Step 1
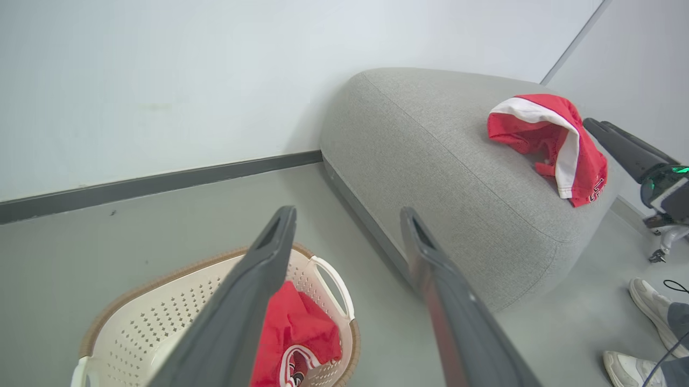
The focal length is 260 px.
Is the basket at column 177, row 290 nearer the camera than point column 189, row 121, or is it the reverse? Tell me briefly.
Going with the basket at column 177, row 290.

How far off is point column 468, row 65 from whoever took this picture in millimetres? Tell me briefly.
I'd say 839 mm.

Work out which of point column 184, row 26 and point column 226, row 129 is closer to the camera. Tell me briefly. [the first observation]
Point column 184, row 26 is closer.

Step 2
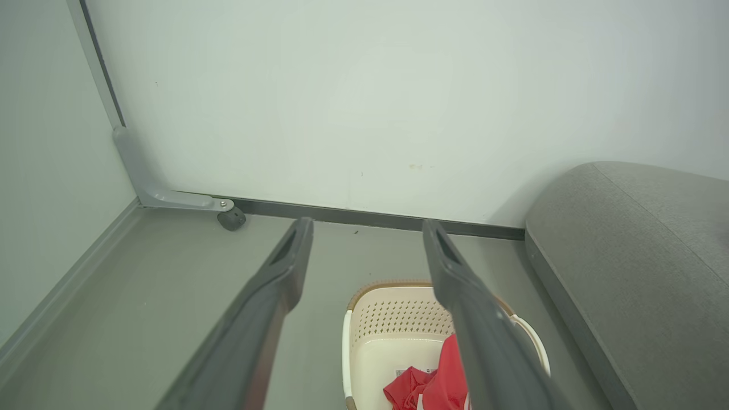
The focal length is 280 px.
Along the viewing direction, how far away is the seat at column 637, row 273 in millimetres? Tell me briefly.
Close to 447 mm.

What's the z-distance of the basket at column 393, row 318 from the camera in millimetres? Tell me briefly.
Looks like 539 mm.

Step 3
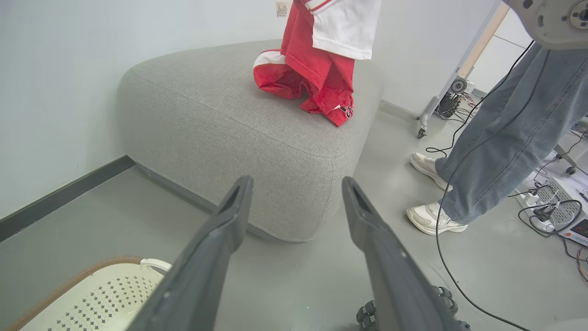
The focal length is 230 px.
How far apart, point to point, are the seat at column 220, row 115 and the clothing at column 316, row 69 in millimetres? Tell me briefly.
It comes to 196 mm.

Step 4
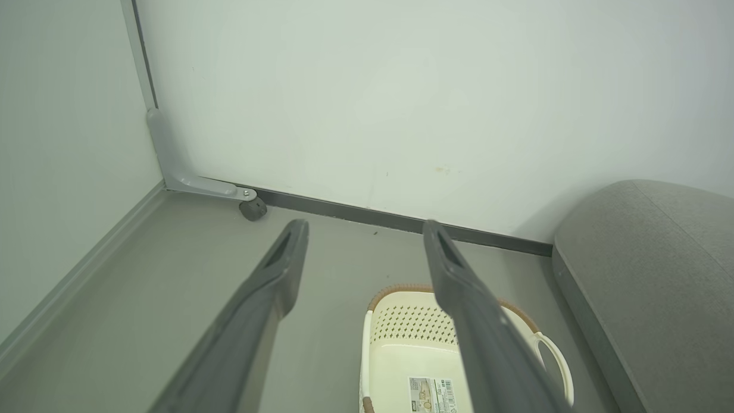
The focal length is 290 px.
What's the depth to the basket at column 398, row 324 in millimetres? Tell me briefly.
It's roughly 531 mm from the lens.

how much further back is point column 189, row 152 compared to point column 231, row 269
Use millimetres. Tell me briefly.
Approximately 91 mm.

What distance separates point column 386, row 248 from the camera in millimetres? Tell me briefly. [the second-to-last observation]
Approximately 75 mm.

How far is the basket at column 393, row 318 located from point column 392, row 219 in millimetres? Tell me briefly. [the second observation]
Around 311 mm.

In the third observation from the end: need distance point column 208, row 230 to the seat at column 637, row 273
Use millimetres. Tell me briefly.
It comes to 899 mm.

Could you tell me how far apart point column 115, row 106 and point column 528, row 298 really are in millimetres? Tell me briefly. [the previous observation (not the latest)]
1341 mm or so.

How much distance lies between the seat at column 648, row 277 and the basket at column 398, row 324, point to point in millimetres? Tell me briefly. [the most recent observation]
Around 449 mm.

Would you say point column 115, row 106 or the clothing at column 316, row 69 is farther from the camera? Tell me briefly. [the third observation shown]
Looks like point column 115, row 106.

